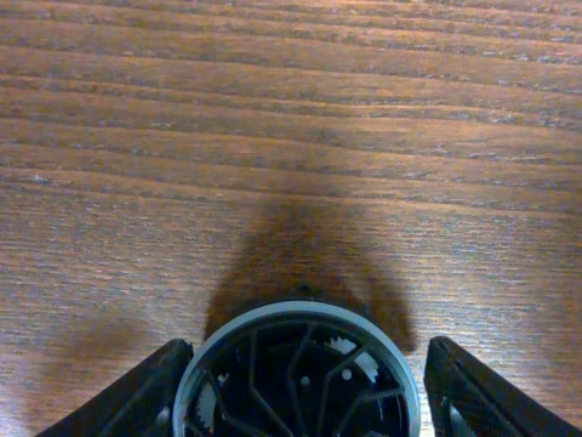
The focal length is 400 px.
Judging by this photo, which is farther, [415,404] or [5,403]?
[5,403]

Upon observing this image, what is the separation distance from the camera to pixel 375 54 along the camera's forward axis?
10.2 cm

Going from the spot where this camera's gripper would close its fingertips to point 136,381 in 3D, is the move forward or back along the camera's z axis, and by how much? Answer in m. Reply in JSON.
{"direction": "back", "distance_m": 0.023}

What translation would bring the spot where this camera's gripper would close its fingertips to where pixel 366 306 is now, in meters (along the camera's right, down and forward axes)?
(0.016, -0.010, 0.010)

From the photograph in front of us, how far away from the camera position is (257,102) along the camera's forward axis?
10.5cm

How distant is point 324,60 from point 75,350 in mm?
104

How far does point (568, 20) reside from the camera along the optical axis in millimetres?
98

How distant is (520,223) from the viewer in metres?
0.101

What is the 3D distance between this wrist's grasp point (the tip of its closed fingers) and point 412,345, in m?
0.030

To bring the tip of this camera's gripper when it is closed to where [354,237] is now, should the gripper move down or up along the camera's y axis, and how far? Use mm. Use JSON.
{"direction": "up", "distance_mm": 29}

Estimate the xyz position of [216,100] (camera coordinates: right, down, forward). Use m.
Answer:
(-0.019, -0.031, 0.105)

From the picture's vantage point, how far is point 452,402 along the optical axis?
78 millimetres

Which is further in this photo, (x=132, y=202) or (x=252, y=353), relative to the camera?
(x=132, y=202)

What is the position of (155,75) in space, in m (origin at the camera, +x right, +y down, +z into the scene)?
(-0.036, -0.038, 0.106)

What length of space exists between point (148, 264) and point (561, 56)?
0.123 metres

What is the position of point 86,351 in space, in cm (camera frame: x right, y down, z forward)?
(-5.6, 3.7, 11.1)

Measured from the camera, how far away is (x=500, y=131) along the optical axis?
101mm

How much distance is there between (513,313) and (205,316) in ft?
0.274

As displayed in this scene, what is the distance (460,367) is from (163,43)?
0.105m

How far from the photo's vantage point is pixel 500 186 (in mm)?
101

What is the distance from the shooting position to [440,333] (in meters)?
0.104

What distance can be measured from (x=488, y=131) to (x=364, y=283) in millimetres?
52

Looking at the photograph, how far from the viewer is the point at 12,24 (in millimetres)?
108

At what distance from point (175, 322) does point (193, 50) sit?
2.87 inches

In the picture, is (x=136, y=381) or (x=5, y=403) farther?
(x=5, y=403)
